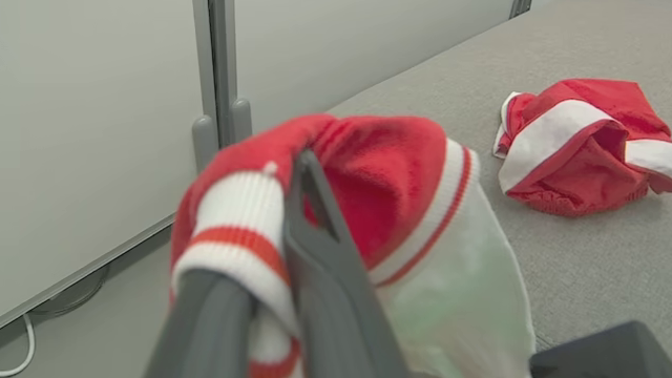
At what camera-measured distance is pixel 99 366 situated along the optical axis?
0.739 m

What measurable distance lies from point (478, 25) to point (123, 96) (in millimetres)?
1036

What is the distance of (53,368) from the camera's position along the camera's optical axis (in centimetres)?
73.0

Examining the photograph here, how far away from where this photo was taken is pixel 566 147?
0.435 m

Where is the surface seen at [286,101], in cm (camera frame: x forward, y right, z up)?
(95.3, -9.3, 16.5)

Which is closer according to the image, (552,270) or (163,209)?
(552,270)

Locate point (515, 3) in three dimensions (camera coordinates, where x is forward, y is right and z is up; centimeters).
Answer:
(148.8, 52.0, 53.9)

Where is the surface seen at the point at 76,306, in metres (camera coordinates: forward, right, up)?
(0.810, -0.414, -0.188)

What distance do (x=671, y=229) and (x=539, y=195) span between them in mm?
121

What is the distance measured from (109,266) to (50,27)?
0.449 metres

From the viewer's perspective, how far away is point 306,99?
99.3 centimetres

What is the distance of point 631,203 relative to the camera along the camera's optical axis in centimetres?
50.6

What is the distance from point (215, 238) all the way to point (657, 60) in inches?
32.51

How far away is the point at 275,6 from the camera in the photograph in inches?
31.78

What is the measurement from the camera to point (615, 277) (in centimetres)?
44.6

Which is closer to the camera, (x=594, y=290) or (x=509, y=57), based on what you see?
(x=594, y=290)

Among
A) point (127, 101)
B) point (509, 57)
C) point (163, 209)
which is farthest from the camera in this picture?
point (163, 209)

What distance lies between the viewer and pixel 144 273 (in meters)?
0.873

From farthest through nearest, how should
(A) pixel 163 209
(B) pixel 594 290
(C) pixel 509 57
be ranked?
1. (A) pixel 163 209
2. (C) pixel 509 57
3. (B) pixel 594 290

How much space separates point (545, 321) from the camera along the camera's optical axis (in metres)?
0.423

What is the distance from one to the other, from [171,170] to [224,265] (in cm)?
78.1

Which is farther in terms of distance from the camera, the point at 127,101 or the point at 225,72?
the point at 225,72

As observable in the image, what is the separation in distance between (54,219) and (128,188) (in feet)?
0.380
